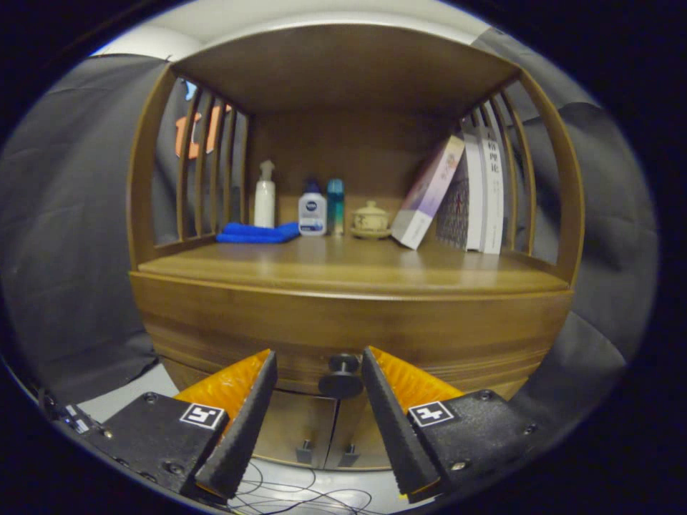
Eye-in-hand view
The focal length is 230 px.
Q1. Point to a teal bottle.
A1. (x=335, y=205)

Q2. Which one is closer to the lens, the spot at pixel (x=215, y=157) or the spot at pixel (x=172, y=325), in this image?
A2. The spot at pixel (x=172, y=325)

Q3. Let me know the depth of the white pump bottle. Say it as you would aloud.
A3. Nineteen inches

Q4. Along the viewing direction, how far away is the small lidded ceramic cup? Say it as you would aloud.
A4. Seventeen inches

